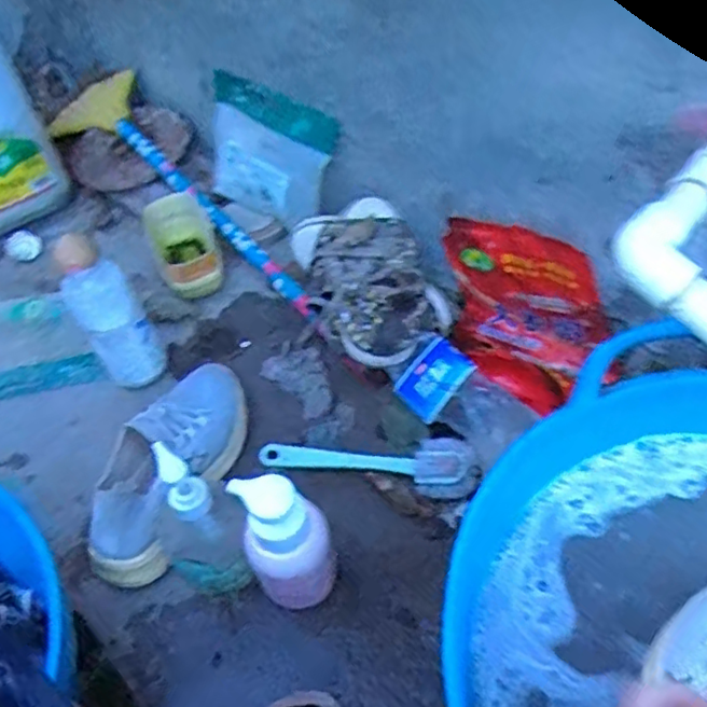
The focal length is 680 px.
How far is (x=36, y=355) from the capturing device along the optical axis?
0.82 meters

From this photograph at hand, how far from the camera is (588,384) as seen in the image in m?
0.48

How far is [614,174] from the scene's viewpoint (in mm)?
548

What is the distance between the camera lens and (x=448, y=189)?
73.2 centimetres

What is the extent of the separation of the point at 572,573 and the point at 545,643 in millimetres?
56

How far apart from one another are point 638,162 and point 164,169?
66.8 centimetres

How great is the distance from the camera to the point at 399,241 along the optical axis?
2.390 feet

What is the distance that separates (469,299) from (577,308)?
0.16 m

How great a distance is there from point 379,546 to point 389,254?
295 mm

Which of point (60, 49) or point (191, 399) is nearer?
point (191, 399)

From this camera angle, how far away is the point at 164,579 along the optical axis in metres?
0.61

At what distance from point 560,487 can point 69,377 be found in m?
0.57

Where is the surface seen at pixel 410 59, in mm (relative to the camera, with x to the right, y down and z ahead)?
(56, -291, 670)

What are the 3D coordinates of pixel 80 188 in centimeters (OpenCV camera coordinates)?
(-40.2, -24.3, 99.4)

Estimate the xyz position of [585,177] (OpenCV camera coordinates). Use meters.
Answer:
(0.197, -0.149, 0.573)

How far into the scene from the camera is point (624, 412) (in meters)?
0.51

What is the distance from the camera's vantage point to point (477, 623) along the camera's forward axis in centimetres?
44.6

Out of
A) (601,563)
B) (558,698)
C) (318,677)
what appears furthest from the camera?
(318,677)

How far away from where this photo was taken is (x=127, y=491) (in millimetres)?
606

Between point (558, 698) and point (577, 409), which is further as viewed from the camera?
point (577, 409)

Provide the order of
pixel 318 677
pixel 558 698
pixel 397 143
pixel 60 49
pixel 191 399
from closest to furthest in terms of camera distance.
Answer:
1. pixel 558 698
2. pixel 318 677
3. pixel 191 399
4. pixel 397 143
5. pixel 60 49

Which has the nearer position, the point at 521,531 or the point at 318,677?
the point at 521,531

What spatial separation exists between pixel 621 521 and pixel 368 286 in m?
0.31
